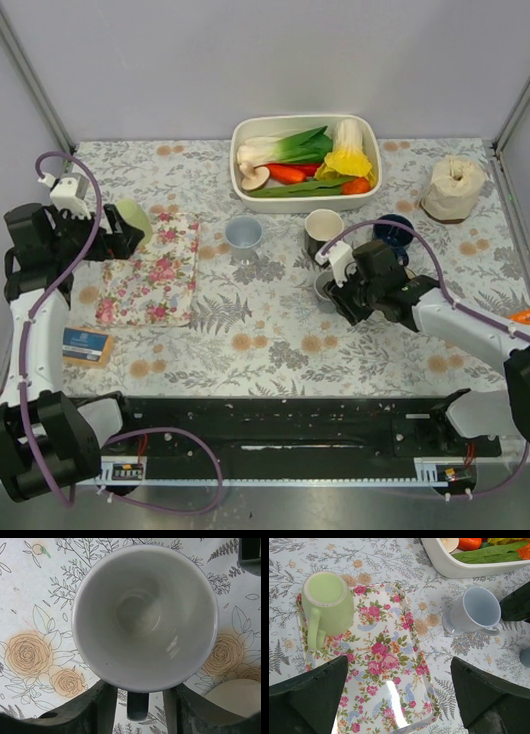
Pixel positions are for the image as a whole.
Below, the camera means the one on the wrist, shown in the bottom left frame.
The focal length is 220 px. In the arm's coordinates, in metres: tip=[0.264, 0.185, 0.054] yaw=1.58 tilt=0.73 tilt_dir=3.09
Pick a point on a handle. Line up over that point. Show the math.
Handle: pixel (138, 710)
Going straight down, the gripper lands at: (139, 675)
Offset right in the image ≈ -0.002 m
Offset up in the image ≈ -0.018 m
Image right, in the arm's axes = (cos(yaw), sin(yaw)) = (cos(1.58), sin(1.58)) = (-0.009, 1.000)
Image up, in the arm's axes = (-sin(yaw), cos(yaw)) = (-1.000, -0.009)
Move = offset right · image right + offset up · image up = -0.002 · (-0.009, 1.000) + (-0.018) · (-1.000, -0.009) = (0.018, -0.002) m
New position = tip + move = (0.264, 0.185) + (0.018, -0.002) = (0.282, 0.183) m
Distance to move = √(0.018² + (-0.002)²) = 0.018 m
Already lined up (within 0.02 m)? 0.018 < 0.02, so yes
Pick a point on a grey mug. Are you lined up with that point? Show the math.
Grey mug: pixel (145, 619)
Going straight down, the gripper lands at: (139, 675)
Offset right in the image ≈ 0.004 m
Offset up in the image ≈ 0.038 m
Image right, in the arm's axes = (cos(yaw), sin(yaw)) = (cos(1.58), sin(1.58)) = (-0.009, 1.000)
Image up, in the arm's axes = (-sin(yaw), cos(yaw)) = (-1.000, -0.009)
Move = offset right · image right + offset up · image up = 0.004 · (-0.009, 1.000) + 0.038 · (-1.000, -0.009) = (-0.038, 0.004) m
New position = tip + move = (0.264, 0.185) + (-0.038, 0.004) = (0.226, 0.189) m
Distance to move = √((-0.038)² + 0.004²) = 0.038 m
Lined up (within 0.02 m)? 0.038 ≥ 0.02, so no
